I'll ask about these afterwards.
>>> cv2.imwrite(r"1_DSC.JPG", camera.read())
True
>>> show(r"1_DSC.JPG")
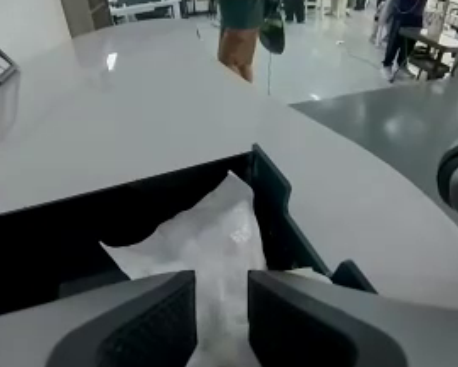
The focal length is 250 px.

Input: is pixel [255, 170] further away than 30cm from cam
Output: No
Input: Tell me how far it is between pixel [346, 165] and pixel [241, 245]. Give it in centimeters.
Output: 15.0cm
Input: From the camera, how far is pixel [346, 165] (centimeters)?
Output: 22.4cm
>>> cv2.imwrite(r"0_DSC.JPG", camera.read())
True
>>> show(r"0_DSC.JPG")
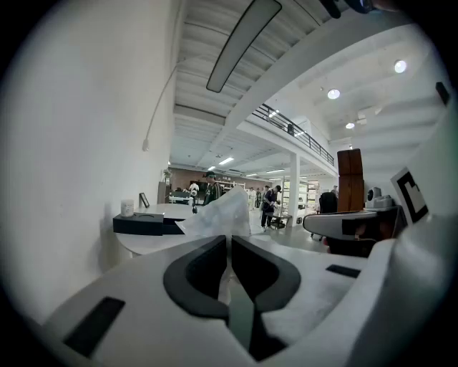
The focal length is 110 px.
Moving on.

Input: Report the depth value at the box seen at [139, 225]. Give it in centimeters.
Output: 39.4cm
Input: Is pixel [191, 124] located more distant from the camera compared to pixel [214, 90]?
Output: Yes
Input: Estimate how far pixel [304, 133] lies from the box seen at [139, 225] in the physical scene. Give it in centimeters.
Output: 537.1cm
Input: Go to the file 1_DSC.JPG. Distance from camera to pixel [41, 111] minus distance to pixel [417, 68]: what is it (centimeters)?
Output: -215.2cm
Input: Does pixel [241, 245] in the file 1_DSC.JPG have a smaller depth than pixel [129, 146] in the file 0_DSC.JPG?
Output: Yes
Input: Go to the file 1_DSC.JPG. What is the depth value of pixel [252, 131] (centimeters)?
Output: 26.2cm
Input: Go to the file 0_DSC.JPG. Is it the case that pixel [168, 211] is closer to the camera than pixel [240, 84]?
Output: Yes
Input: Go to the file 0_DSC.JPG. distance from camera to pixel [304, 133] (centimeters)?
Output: 371.2cm
